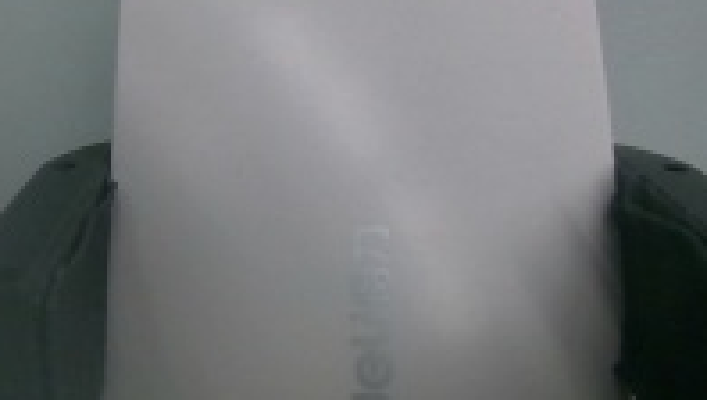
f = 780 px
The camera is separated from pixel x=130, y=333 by 85 mm.
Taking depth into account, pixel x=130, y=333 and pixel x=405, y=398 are 30 mm apart.
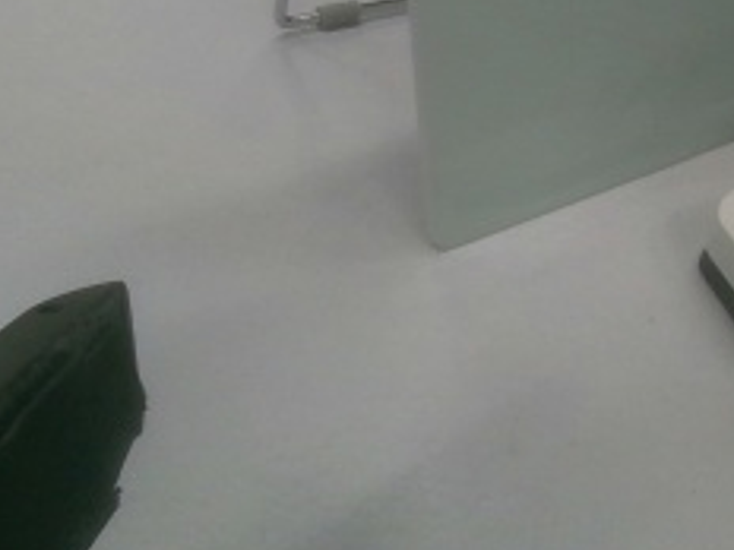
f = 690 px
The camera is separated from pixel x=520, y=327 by 196 mm.
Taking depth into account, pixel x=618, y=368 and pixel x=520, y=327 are 29 mm apart.
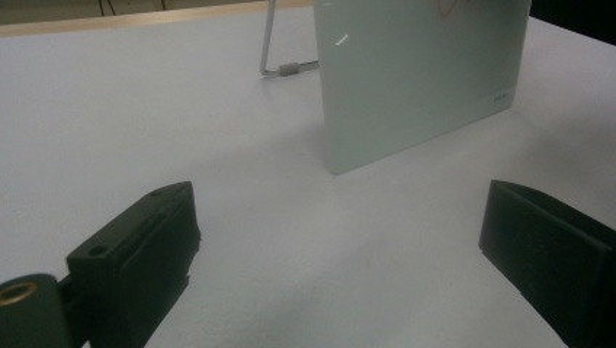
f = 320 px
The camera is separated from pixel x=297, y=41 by 373 mm.
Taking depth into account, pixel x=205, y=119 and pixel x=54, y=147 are 103 mm apart.
